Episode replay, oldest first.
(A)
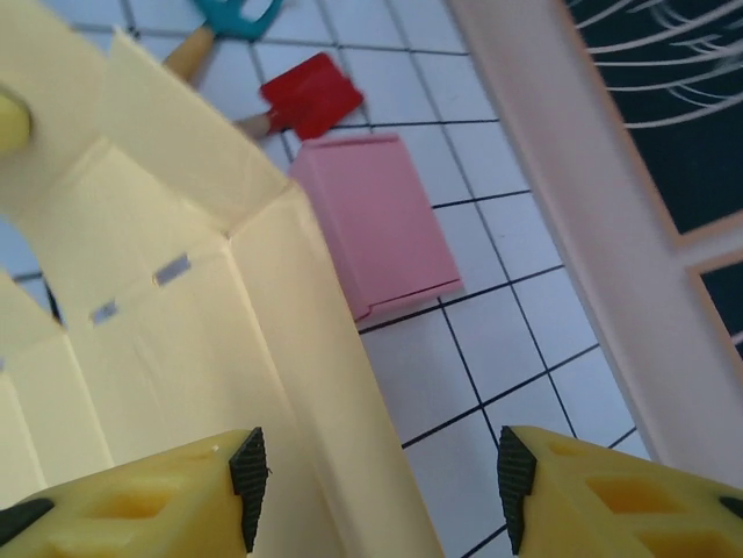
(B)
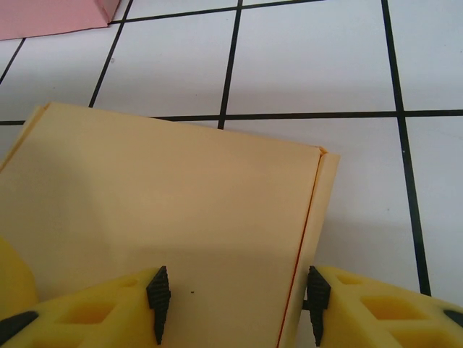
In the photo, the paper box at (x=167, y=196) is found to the left of the gripper.
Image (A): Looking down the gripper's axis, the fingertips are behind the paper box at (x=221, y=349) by five centimetres.
